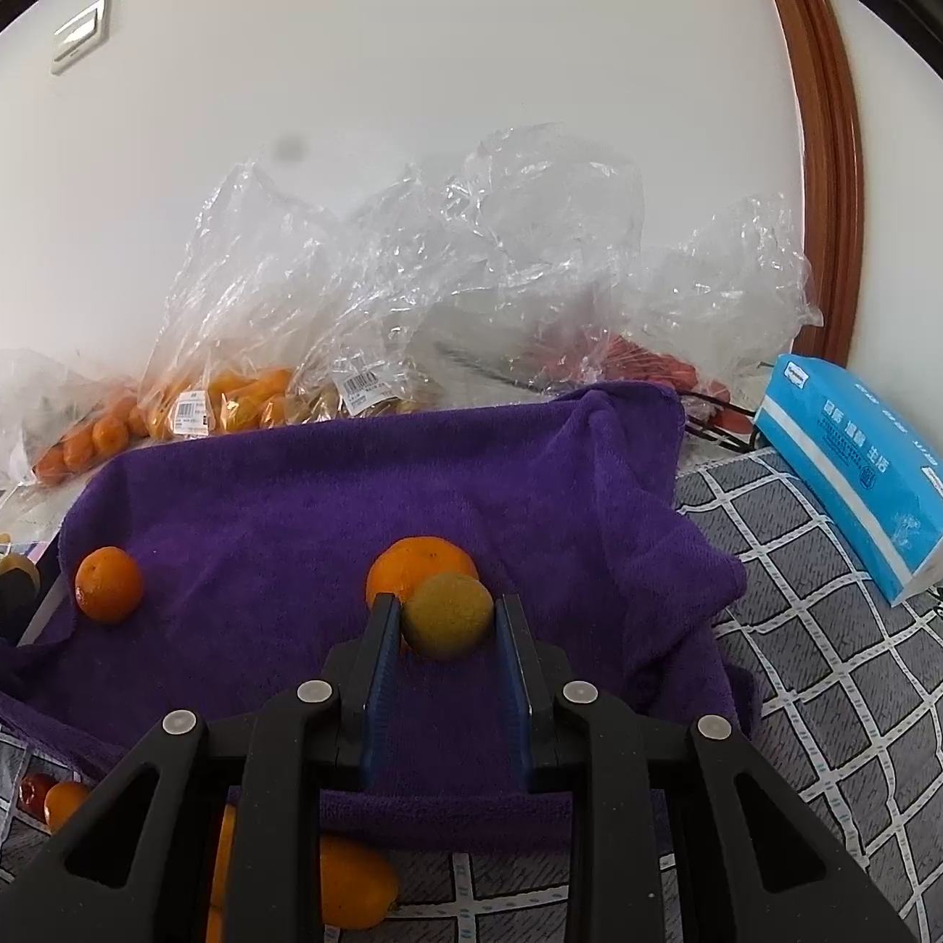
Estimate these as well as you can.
(1) If a cord tied at the lens exactly reached the small yellow fruit at <448, 614>, would it be too short for the blue tissue pack?
Solution: yes
(2) Project the centers of the small yellow fruit at <448, 614> and the blue tissue pack onto the image's horizontal axis. Which end of the resulting interval, right or left, comes from the small yellow fruit at <448, 614>?
Solution: left
(3) If this photo were flipped vertically, top to bottom, would the small yellow fruit at <448, 614> be on the right or left side of the blue tissue pack?
Solution: left
